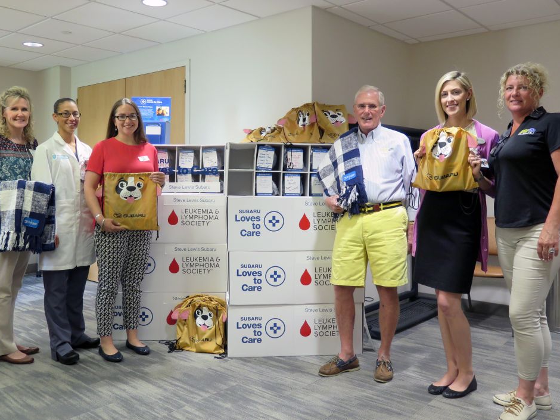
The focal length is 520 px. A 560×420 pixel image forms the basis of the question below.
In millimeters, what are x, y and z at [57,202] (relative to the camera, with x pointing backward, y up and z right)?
(-2977, 45, -1290)

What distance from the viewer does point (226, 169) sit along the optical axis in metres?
3.25

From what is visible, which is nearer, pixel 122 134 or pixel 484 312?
pixel 122 134

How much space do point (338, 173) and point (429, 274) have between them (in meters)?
0.75

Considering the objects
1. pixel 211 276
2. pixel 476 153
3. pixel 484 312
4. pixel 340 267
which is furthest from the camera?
pixel 484 312

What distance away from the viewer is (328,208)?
10.5 ft

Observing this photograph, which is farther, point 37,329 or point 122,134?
point 37,329

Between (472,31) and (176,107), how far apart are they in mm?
2862

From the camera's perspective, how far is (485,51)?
4.70m

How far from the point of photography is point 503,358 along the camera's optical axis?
10.4 feet

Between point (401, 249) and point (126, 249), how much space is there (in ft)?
5.15

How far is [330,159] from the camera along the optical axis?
2997 mm

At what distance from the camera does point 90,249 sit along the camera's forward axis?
3106 millimetres

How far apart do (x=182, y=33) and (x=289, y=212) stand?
8.33 ft

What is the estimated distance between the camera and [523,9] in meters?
4.03

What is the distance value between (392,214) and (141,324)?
180 centimetres

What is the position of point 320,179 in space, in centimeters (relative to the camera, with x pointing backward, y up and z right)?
(-307, 18, 24)

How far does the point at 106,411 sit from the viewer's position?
239 cm

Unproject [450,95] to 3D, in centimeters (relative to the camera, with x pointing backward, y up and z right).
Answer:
(-239, 53, 78)

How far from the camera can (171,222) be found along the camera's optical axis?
3394 mm

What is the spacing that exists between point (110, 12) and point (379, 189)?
2.82m

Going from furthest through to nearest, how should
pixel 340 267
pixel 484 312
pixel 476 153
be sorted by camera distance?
pixel 484 312, pixel 340 267, pixel 476 153

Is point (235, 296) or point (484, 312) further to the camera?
point (484, 312)
